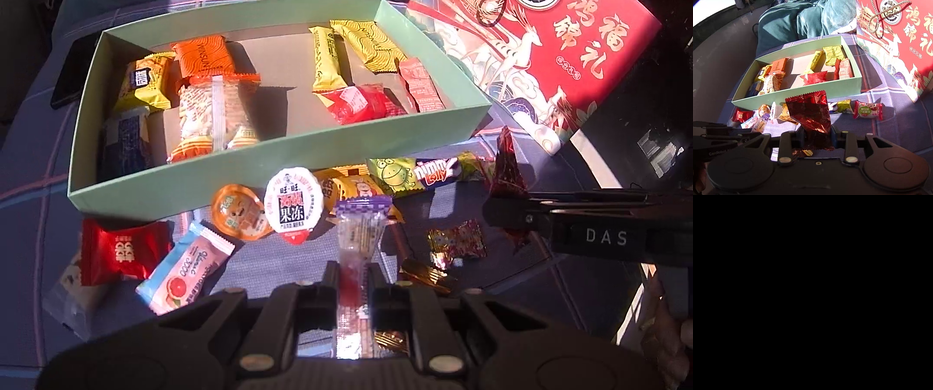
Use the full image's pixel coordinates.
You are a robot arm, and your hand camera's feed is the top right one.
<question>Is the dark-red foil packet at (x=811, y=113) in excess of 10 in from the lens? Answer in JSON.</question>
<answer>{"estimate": false}</answer>
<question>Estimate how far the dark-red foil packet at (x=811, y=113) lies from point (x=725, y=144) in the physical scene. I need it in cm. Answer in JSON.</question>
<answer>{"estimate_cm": 11.8}</answer>
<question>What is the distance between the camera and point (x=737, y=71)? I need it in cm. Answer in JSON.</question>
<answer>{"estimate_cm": 101.4}</answer>
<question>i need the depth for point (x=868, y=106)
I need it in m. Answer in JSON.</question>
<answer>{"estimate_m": 0.222}</answer>
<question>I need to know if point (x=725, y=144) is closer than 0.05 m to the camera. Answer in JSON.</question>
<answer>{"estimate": false}</answer>
